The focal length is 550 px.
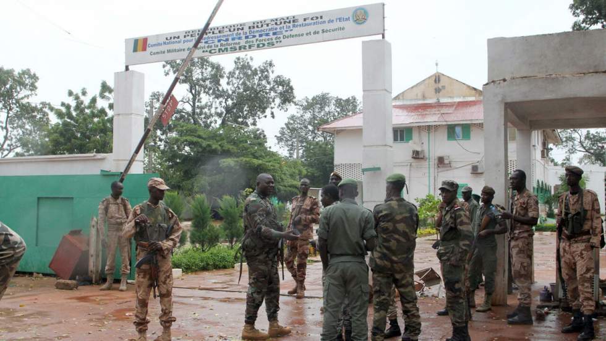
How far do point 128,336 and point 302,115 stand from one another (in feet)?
183

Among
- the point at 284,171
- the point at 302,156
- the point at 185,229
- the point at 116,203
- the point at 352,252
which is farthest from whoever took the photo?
the point at 302,156

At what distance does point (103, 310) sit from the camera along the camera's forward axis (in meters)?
8.27

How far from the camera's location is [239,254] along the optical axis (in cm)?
1441

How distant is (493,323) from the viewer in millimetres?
7047

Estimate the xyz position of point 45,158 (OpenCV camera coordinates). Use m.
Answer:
(-6.08, -0.28, 12.98)

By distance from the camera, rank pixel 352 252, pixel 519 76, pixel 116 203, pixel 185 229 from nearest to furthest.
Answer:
pixel 352 252, pixel 519 76, pixel 116 203, pixel 185 229

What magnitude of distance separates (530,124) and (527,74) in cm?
300

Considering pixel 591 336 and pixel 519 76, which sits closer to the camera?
pixel 591 336

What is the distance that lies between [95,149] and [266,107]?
43.7 ft

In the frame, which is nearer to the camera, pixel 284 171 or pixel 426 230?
pixel 426 230

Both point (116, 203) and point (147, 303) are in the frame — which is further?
point (116, 203)

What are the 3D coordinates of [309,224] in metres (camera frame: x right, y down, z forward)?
(0.11, 0.87, 8.89)

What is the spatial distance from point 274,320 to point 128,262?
5.07m

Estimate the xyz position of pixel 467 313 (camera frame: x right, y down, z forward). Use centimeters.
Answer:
(198, 172, 663)

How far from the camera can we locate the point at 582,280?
6.43 meters

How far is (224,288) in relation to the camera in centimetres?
1045

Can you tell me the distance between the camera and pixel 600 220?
21.4ft

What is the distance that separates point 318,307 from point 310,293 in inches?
54.7

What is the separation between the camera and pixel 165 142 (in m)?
36.0

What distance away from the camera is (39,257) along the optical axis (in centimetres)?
1212

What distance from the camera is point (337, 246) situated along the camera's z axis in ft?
17.7

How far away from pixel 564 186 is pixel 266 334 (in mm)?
29402
